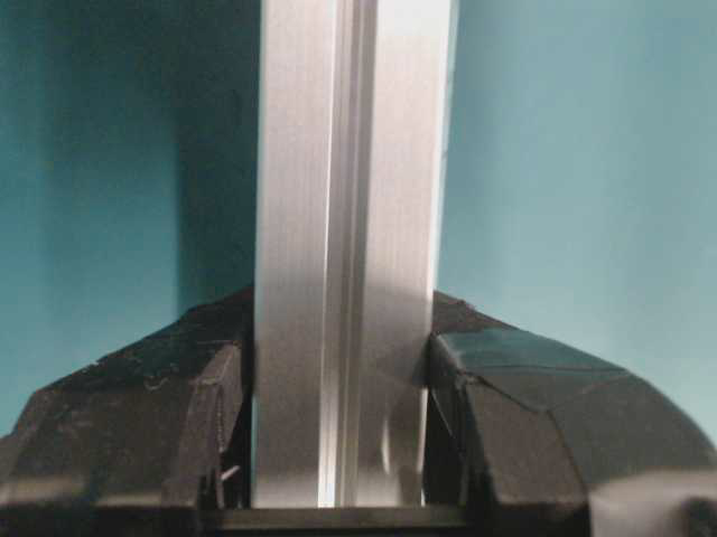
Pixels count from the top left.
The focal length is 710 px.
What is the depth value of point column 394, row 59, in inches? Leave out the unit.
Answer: 4.4
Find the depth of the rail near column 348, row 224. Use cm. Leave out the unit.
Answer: 11.9
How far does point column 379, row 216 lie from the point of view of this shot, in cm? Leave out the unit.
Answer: 11.5
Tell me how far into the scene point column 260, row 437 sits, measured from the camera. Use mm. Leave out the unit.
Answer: 118
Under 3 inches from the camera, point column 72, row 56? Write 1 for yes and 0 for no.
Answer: 0
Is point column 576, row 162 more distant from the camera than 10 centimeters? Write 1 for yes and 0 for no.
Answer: 1
